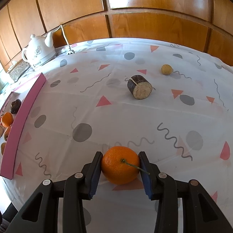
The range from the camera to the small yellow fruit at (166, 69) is 21.3 cm.
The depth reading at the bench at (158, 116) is 15.6 cm.
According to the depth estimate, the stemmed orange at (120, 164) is 9.1 cm from the camera.
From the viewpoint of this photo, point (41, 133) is 16.1 cm away.
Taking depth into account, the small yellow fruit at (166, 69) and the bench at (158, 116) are 13.0 cm apart.
